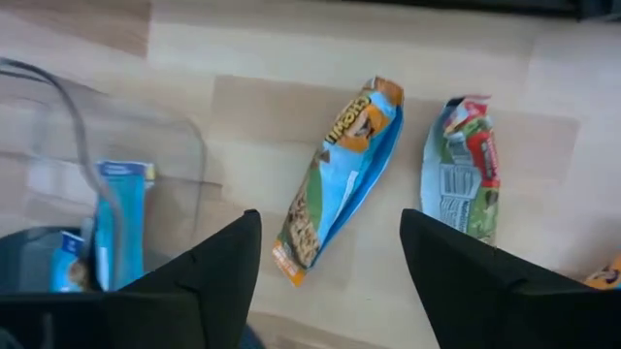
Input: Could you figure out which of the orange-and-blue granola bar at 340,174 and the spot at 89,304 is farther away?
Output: the orange-and-blue granola bar at 340,174
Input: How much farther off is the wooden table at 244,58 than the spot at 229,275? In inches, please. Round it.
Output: 5in
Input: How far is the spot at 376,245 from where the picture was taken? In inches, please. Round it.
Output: 8in
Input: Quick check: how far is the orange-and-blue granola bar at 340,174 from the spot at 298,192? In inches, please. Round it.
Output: 1in
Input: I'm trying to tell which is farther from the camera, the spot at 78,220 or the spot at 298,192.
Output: the spot at 78,220
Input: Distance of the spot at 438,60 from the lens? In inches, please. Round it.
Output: 7in
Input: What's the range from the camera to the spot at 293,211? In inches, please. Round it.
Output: 7in
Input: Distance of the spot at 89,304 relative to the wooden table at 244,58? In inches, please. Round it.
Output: 8in
